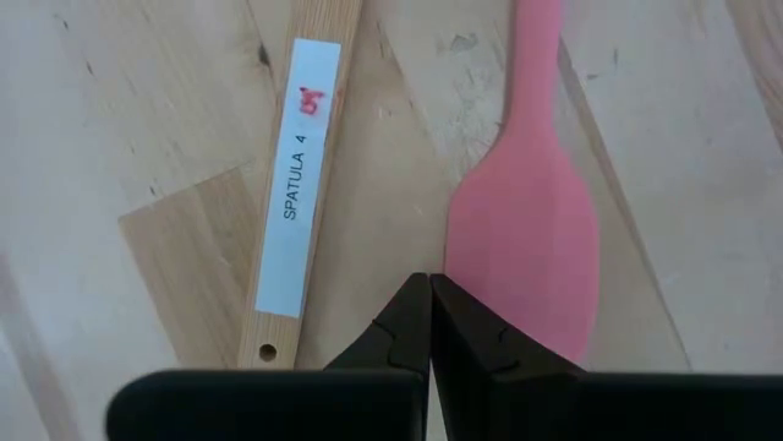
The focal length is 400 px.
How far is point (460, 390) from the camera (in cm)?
7.1
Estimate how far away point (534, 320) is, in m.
0.102
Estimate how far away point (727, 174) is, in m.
0.099
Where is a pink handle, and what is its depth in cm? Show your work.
Pixel: (536, 22)
Opposite edges: (514, 62), (556, 65)
Span in the image = √((556 − 514)² + (65 − 62)²) = 42 px
Real span ≈ 1.0 cm
Distance = focal length × real span ÷ span in the image = 400 × 1.0 ÷ 42 = 9.5 cm
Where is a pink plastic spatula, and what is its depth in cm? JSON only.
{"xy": [523, 232], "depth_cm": 10.0}
